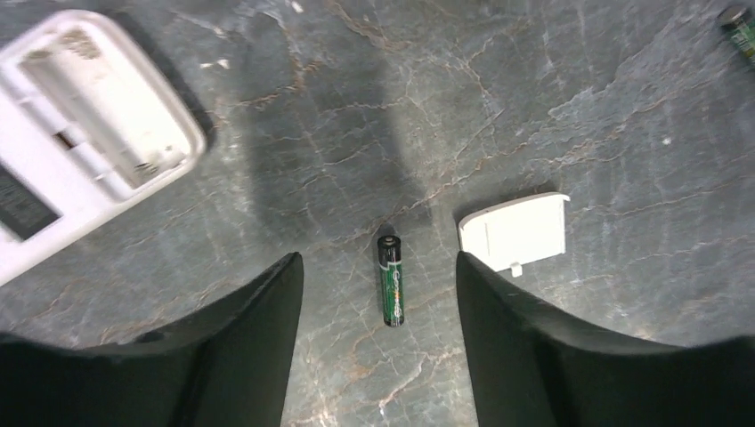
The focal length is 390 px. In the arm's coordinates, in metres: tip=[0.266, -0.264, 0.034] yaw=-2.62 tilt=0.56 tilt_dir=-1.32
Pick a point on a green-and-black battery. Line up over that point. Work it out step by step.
Green-and-black battery: at (390, 279)
Where the gripper would land: (371, 243)
Gap right in the picture ≈ 0.007 m
Gap up in the picture ≈ -0.017 m
Picture right, in the arm's axes = (cos(yaw), sin(yaw)) = (cos(-2.62), sin(-2.62)) = (-0.867, -0.498)
Picture up, in the arm's axes = (-sin(yaw), cos(yaw)) = (0.498, -0.867)
Move = gap right × picture right + gap up × picture up = 0.007 × (-0.867, -0.498) + (-0.017) × (0.498, -0.867) = (-0.015, 0.011) m
Target = tip + move = (0.266, -0.264) + (-0.015, 0.011) = (0.251, -0.253) m
Length of the move = √((-0.015)² + 0.011²) = 0.019 m
Lined up before moving (within 0.02 m)? 0.019 < 0.02, so yes
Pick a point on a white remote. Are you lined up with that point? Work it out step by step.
White remote: at (89, 133)
Where the gripper would land: (371, 243)
Gap right in the picture ≈ -0.091 m
Gap up in the picture ≈ 0.052 m
Picture right, in the arm's axes = (cos(yaw), sin(yaw)) = (cos(-2.62), sin(-2.62)) = (-0.867, -0.498)
Picture up, in the arm's axes = (-sin(yaw), cos(yaw)) = (0.498, -0.867)
Move = gap right × picture right + gap up × picture up = -0.091 × (-0.867, -0.498) + 0.052 × (0.498, -0.867) = (0.105, 0.000) m
Target = tip + move = (0.266, -0.264) + (0.105, 0.000) = (0.371, -0.264) m
Length of the move = √(0.105² + 0.000²) = 0.105 m
Lined up (within 0.02 m)? 0.105 ≥ 0.02, so no
